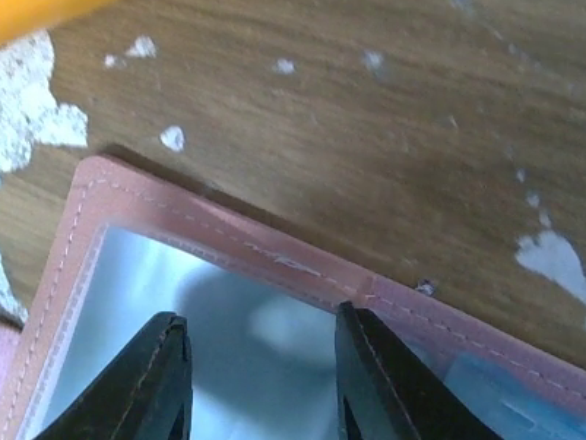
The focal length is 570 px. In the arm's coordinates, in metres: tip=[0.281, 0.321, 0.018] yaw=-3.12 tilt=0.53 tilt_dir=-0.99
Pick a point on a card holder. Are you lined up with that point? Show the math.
Card holder: pixel (215, 225)
Where the gripper would land: (272, 333)
Gap right in the picture ≈ -0.011 m
Gap up in the picture ≈ 0.018 m
Picture right, in the arm's axes = (cos(yaw), sin(yaw)) = (cos(-3.12), sin(-3.12)) = (-1.000, -0.022)
Picture up, in the arm's axes = (-sin(yaw), cos(yaw)) = (0.022, -1.000)
Move = gap right × picture right + gap up × picture up = -0.011 × (-1.000, -0.022) + 0.018 × (0.022, -1.000) = (0.011, -0.018) m
New position = tip + move = (0.281, 0.321) + (0.011, -0.018) = (0.292, 0.303) m
Distance to move = √(0.011² + (-0.018)²) = 0.021 m
Lined up (within 0.02 m)? 0.021 ≥ 0.02, so no
